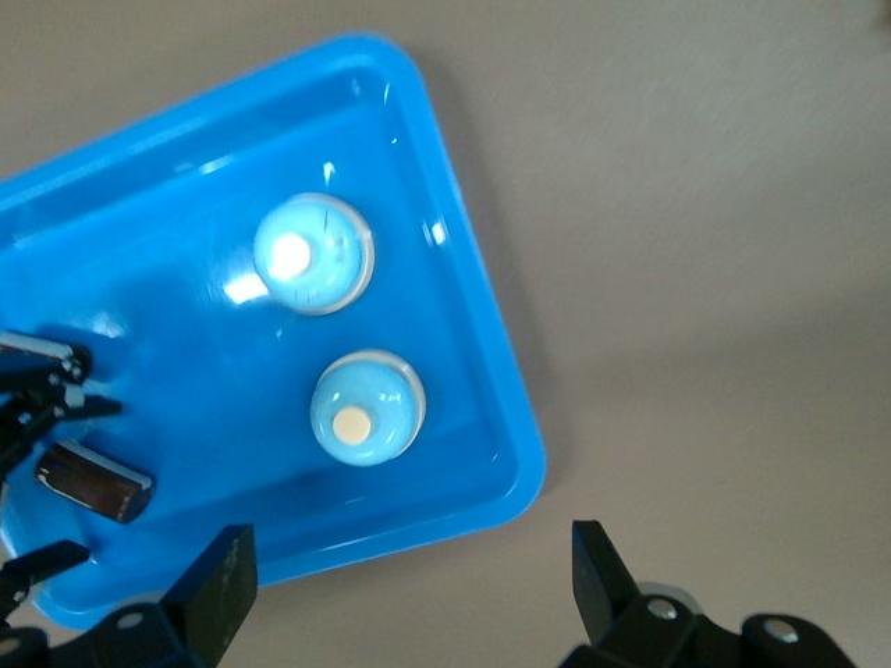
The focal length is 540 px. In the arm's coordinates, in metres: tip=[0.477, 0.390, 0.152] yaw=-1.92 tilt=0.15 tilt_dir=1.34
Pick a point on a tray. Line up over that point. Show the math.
Tray: pixel (128, 233)
Spot straight below the gripper: (465, 403)
Gap right in the picture: about -0.202 m
Gap up in the picture: about 0.102 m
Picture right, in the arm's axes = (cos(yaw), sin(yaw)) = (cos(-1.92), sin(-1.92)) = (-0.342, -0.940)
Picture up, in the arm's axes = (-sin(yaw), cos(yaw)) = (0.940, -0.342)
Move = gap right * picture right + gap up * picture up = -0.202 * (-0.342, -0.940) + 0.102 * (0.940, -0.342) = (0.165, 0.155) m
Goal = tip + move = (0.477, 0.390) + (0.165, 0.155) = (0.642, 0.545) m
Distance to move = sqrt(0.165^2 + 0.155^2) = 0.226 m
Lined up before the move (within 0.02 m)? 0.226 >= 0.02, so no
